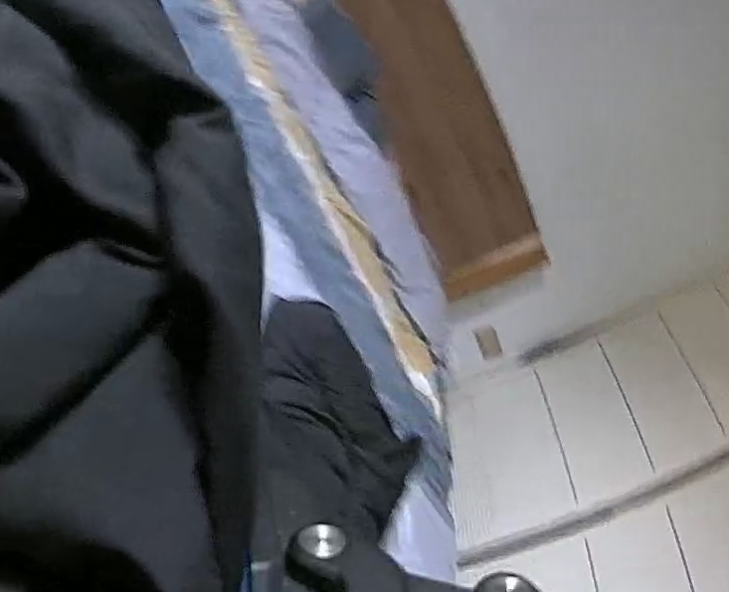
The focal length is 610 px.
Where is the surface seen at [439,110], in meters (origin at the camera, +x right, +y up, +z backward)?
(0.242, 0.541, -1.783)

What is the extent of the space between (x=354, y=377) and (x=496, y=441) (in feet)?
5.66

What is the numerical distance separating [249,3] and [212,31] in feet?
1.17

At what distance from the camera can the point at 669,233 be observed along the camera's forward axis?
7.229 feet

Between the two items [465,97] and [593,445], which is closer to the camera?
[465,97]

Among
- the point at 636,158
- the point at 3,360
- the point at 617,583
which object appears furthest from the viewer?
the point at 636,158

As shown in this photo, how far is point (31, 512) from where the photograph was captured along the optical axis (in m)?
0.06

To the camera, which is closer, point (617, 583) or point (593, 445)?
point (617, 583)

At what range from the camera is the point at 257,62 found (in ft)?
3.73

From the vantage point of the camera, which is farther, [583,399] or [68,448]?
[583,399]

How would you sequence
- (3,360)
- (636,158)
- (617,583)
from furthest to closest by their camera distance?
(636,158), (617,583), (3,360)

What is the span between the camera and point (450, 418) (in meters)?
2.47

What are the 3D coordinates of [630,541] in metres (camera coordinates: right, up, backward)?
(0.907, -0.773, -1.750)

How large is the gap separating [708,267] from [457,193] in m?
1.27

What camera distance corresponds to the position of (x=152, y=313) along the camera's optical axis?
0.08m

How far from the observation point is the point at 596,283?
2306 mm

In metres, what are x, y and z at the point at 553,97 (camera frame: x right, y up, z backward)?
(0.635, 0.609, -1.841)

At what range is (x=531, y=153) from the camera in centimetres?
195.2

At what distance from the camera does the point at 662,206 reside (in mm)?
2128

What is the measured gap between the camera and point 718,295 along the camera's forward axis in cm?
226.6

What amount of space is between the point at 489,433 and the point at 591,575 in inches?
29.30

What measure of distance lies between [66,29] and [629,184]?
225.5 centimetres

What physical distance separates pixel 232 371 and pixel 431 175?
1877 mm
